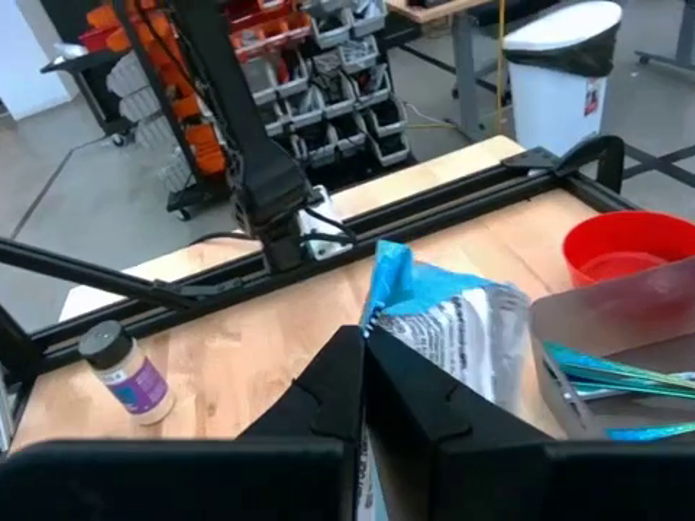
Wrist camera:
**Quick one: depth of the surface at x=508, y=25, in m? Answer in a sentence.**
The distance between the lens and the surface at x=508, y=25 is 2.35 meters.

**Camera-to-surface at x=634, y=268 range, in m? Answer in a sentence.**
The range from the camera to the surface at x=634, y=268 is 0.48 meters.

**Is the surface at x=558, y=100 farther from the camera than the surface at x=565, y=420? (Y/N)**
Y

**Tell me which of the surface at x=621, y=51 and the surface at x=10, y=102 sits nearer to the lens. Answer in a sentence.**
Of the surface at x=621, y=51 and the surface at x=10, y=102, the camera is closer to the surface at x=621, y=51.

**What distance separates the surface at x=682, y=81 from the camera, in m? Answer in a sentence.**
Seen from the camera, the surface at x=682, y=81 lies at a depth of 2.62 meters.

